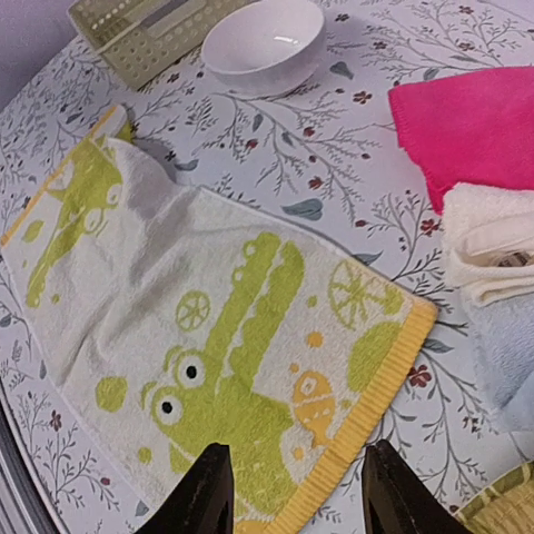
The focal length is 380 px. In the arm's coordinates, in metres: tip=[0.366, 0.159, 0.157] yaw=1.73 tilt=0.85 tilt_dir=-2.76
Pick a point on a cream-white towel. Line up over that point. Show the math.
Cream-white towel: at (511, 241)
Going straight down, the gripper lands at: (353, 428)
Offset right in the image ≈ 0.101 m
Offset up in the image ≈ 0.091 m
Image right, in the arm's axes = (cos(yaw), sin(yaw)) = (cos(1.73), sin(1.73)) = (-0.159, 0.987)
Image up, in the arm's axes = (-sin(yaw), cos(yaw)) = (-0.987, -0.159)
Move = offset right × image right + offset up × image up = 0.101 × (-0.159, 0.987) + 0.091 × (-0.987, -0.159) = (-0.106, 0.085) m
Goal = tip + move = (0.366, 0.159) + (-0.106, 0.085) = (0.260, 0.244) m
Distance to move = √((-0.106)² + 0.085²) = 0.136 m
Lined up before the move (within 0.02 m)? 0.136 ≥ 0.02, so no
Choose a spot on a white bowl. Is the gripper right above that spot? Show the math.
White bowl: at (266, 47)
Going straight down, the gripper lands at: (353, 428)
Offset right in the image ≈ -0.052 m
Offset up in the image ≈ 0.345 m
Image right, in the arm's axes = (cos(yaw), sin(yaw)) = (cos(1.73), sin(1.73)) = (-0.159, 0.987)
Image up, in the arm's axes = (-sin(yaw), cos(yaw)) = (-0.987, -0.159)
Move = offset right × image right + offset up × image up = -0.052 × (-0.159, 0.987) + 0.345 × (-0.987, -0.159) = (-0.332, -0.106) m
Goal = tip + move = (0.366, 0.159) + (-0.332, -0.106) = (0.034, 0.053) m
Distance to move = √((-0.332)² + (-0.106)²) = 0.349 m
Lined up (within 0.02 m)? 0.349 ≥ 0.02, so no
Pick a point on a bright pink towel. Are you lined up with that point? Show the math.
Bright pink towel: at (514, 127)
Going straight down, the gripper lands at: (353, 428)
Offset right in the image ≈ 0.134 m
Offset up in the image ≈ 0.180 m
Image right, in the arm's axes = (cos(yaw), sin(yaw)) = (cos(1.73), sin(1.73)) = (-0.159, 0.987)
Image up, in the arm's axes = (-sin(yaw), cos(yaw)) = (-0.987, -0.159)
Move = offset right × image right + offset up × image up = 0.134 × (-0.159, 0.987) + 0.180 × (-0.987, -0.159) = (-0.199, 0.104) m
Goal = tip + move = (0.366, 0.159) + (-0.199, 0.104) = (0.167, 0.263) m
Distance to move = √((-0.199)² + 0.104²) = 0.225 m
Lined up (within 0.02 m)? 0.225 ≥ 0.02, so no
